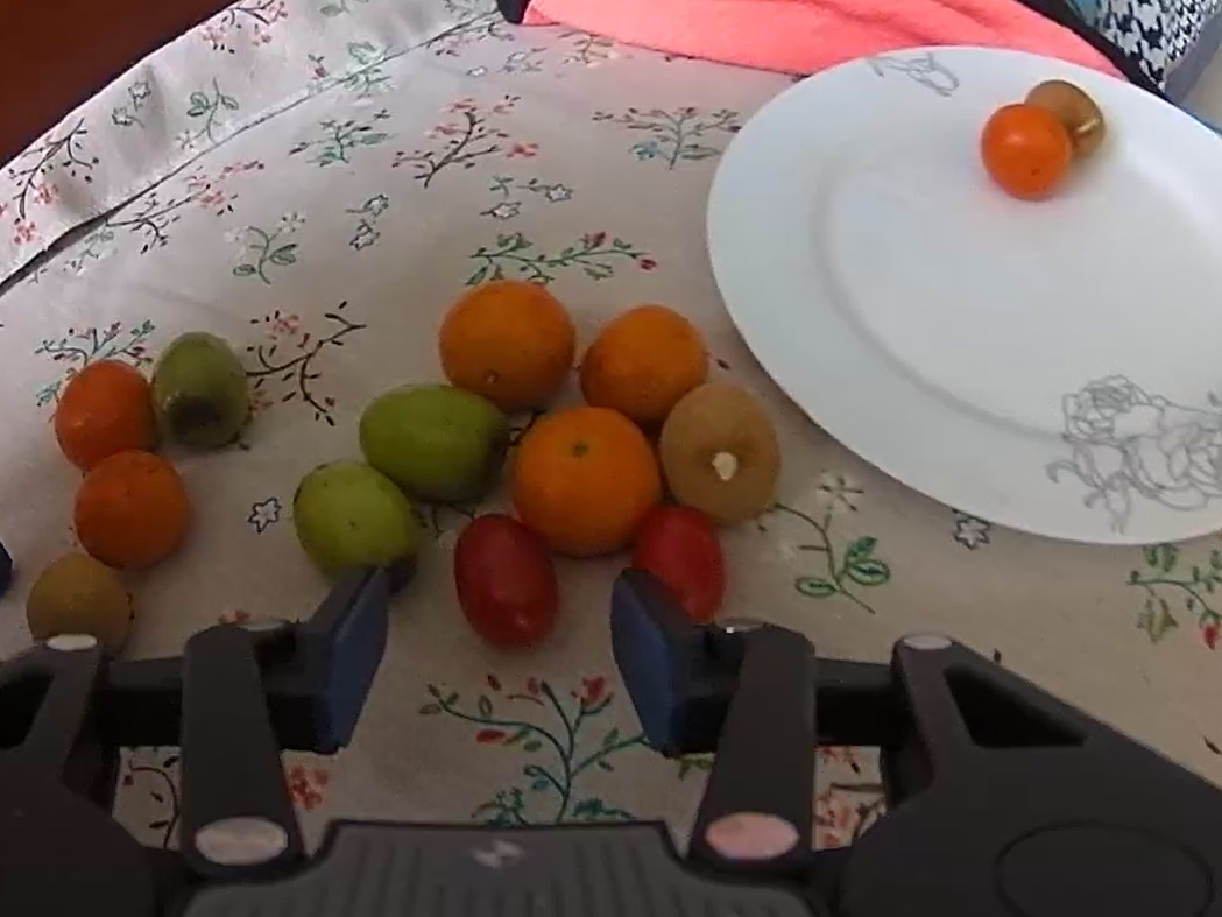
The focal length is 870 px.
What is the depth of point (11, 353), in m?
0.288
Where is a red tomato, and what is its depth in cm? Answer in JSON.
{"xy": [504, 580], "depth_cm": 17.5}
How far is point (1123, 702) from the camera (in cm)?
14.0
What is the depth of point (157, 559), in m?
0.207
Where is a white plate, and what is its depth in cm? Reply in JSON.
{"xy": [916, 322], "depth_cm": 21.2}
